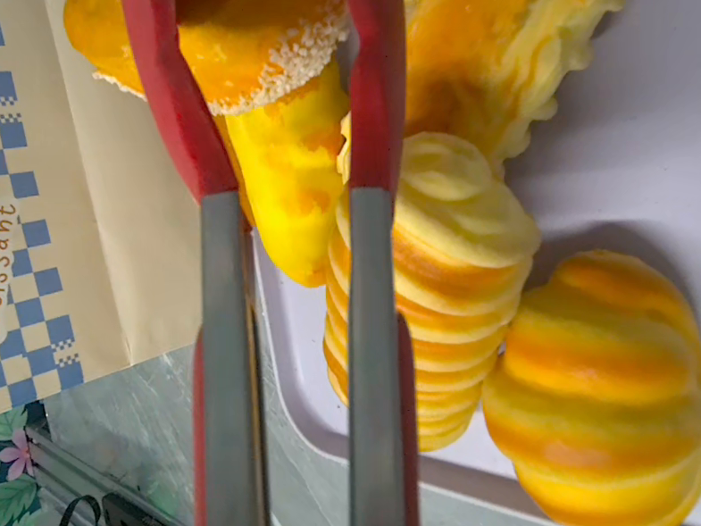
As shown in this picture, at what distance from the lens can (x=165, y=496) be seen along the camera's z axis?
19.17 inches

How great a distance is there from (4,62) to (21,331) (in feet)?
0.421

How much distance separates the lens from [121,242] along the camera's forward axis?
1.072 feet

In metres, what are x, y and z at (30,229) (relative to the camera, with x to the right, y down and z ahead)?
(-0.164, -0.016, 0.296)

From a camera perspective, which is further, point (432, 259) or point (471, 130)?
point (471, 130)

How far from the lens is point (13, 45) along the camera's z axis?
297 millimetres

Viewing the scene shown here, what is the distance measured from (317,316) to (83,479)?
1.400 feet

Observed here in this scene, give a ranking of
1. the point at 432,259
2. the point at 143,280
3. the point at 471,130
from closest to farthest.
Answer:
the point at 432,259 → the point at 471,130 → the point at 143,280

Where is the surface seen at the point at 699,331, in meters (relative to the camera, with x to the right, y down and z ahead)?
(0.108, 0.020, 0.196)

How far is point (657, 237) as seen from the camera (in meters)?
0.202

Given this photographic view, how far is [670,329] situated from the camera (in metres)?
0.187

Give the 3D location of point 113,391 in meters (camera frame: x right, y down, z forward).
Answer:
(-0.208, 0.106, 0.514)

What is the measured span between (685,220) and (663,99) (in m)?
0.036

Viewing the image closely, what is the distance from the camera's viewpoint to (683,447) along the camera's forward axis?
0.598 feet

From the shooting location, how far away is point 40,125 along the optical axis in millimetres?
305

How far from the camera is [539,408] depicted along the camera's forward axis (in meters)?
0.190

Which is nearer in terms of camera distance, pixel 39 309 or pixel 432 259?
pixel 432 259

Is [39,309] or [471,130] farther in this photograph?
[39,309]

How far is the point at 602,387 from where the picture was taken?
182 mm

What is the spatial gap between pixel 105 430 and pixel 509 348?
0.458m

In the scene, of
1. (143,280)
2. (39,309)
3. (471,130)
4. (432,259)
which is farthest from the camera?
(143,280)

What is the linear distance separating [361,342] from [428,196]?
0.092 m
